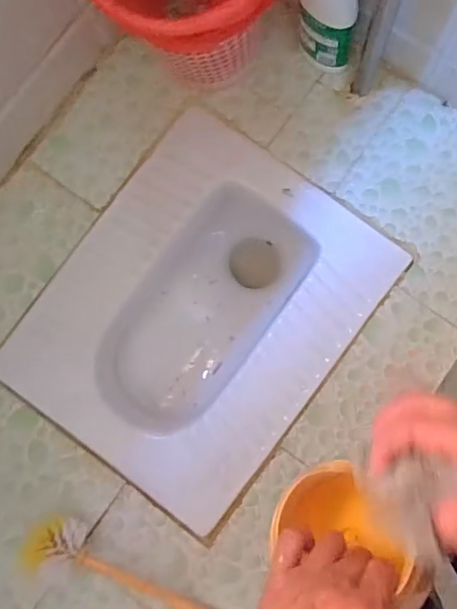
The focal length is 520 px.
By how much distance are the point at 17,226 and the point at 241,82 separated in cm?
41.2

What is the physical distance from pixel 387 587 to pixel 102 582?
1.971 ft

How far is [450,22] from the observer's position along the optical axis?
23.42 inches

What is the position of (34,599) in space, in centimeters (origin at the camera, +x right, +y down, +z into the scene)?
(-28.1, 43.6, 84.1)

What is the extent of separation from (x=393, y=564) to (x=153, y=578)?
541 mm

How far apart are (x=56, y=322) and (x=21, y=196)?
0.661 ft

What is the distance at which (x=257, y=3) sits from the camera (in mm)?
593

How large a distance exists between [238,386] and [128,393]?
0.639 feet

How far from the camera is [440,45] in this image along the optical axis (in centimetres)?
63.8

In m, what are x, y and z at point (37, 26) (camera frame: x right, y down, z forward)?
(-0.263, -0.391, 0.752)

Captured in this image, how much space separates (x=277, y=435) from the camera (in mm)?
776

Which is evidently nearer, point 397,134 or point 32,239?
point 397,134

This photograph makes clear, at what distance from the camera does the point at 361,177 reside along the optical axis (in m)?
0.766

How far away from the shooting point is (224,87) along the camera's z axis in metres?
0.786

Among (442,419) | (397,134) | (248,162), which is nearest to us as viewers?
(442,419)

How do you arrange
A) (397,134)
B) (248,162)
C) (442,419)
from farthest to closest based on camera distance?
1. (248,162)
2. (397,134)
3. (442,419)

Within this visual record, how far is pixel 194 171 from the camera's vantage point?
2.592 ft

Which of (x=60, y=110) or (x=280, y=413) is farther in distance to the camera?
(x=60, y=110)

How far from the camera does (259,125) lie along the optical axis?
0.814 metres

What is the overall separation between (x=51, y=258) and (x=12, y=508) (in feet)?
1.264

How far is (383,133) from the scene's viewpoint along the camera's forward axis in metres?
0.760

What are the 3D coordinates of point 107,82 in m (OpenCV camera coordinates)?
(-0.188, -0.354, 0.841)

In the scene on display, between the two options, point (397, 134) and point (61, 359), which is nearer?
point (397, 134)
